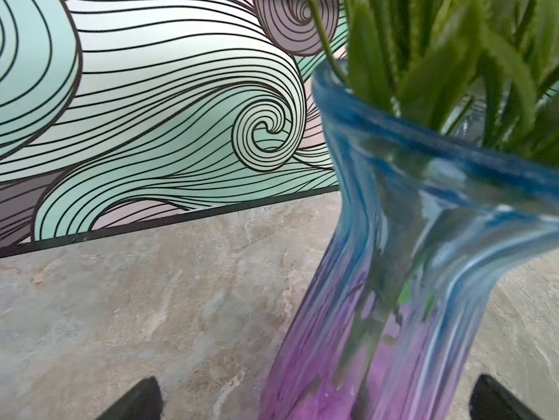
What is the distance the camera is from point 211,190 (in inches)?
17.67

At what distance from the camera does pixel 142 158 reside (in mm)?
387

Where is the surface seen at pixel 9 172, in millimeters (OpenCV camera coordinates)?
(-260, -34, 335)

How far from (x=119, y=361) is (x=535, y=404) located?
349 mm

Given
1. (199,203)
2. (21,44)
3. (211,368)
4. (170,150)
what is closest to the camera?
(211,368)

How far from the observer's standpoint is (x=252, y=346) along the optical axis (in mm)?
273

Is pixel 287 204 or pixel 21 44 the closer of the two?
pixel 21 44

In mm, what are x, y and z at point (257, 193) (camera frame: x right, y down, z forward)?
(-31, -24, 487)

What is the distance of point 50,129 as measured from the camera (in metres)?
0.333

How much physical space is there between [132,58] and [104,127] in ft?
0.243

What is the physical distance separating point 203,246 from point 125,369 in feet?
0.458

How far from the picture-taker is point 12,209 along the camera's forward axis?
0.350m

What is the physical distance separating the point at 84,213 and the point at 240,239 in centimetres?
17.8

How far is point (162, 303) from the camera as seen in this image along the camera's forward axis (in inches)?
11.90

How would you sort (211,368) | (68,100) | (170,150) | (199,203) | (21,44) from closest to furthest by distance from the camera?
(211,368) → (21,44) → (68,100) → (170,150) → (199,203)

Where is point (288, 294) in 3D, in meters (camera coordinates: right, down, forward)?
(0.010, 0.082, 0.322)

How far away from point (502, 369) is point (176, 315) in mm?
307

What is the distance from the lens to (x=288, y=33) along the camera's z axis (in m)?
0.393

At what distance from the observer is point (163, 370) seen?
0.253m

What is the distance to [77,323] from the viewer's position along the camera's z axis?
11.04 inches

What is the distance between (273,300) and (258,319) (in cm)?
2.6

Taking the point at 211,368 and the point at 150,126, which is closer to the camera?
the point at 211,368
